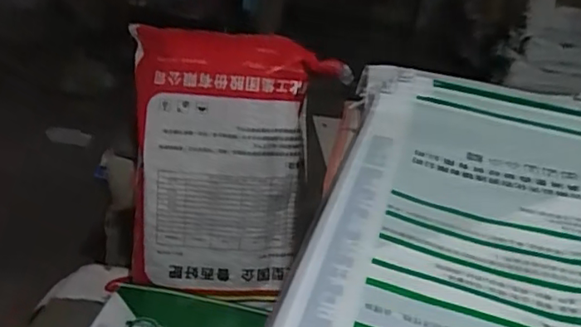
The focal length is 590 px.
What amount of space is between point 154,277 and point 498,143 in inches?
31.39

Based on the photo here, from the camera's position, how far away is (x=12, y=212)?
1.75 metres

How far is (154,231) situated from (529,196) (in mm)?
800

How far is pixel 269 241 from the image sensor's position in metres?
1.26

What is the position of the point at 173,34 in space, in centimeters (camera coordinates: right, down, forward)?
(-23.5, -25.9, 117.3)

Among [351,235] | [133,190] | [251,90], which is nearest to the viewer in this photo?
[351,235]

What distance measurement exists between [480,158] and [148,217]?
0.74 metres

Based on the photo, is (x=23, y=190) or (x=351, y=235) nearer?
(x=351, y=235)

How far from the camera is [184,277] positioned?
1278 millimetres

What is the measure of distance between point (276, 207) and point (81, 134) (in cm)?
146.3

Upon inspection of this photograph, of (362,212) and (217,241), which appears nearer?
(362,212)

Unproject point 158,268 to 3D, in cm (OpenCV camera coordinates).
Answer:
(-29.0, 23.0, 128.1)

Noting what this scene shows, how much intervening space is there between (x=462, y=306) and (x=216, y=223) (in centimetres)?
75.3

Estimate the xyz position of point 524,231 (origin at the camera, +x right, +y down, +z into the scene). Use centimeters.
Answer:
(26.7, 7.8, 66.6)

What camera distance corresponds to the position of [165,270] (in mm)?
1283

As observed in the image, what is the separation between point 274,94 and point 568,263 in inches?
27.38

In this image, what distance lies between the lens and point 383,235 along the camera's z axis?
626 mm

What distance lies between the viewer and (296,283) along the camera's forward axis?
556mm

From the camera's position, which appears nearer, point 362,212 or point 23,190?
point 362,212

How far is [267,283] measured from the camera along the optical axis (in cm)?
126.3

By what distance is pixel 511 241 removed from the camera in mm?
653

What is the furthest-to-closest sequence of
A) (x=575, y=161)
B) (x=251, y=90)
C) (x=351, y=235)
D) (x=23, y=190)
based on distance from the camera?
(x=23, y=190), (x=251, y=90), (x=575, y=161), (x=351, y=235)

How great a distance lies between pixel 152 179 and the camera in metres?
1.24
